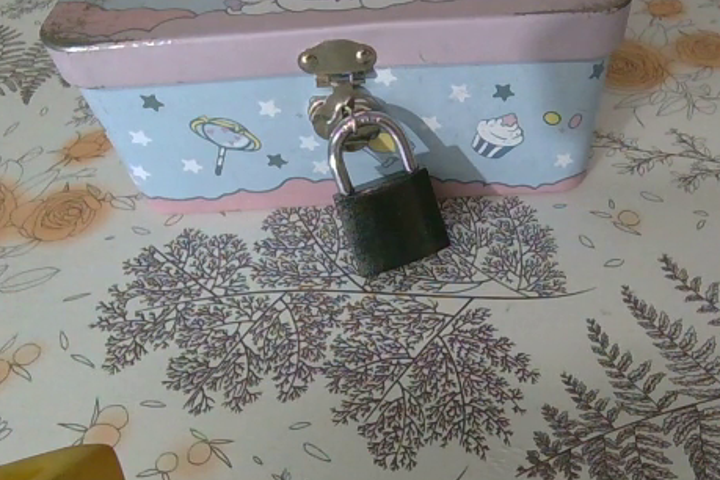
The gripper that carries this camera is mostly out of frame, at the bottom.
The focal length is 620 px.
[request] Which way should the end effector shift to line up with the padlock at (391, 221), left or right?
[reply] left
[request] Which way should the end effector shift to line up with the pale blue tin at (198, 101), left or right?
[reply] left
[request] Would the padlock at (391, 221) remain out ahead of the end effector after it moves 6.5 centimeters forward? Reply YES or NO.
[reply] YES
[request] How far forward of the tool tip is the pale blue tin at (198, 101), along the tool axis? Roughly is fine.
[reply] ~12 centimeters
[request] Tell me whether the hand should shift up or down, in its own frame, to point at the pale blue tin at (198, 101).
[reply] up
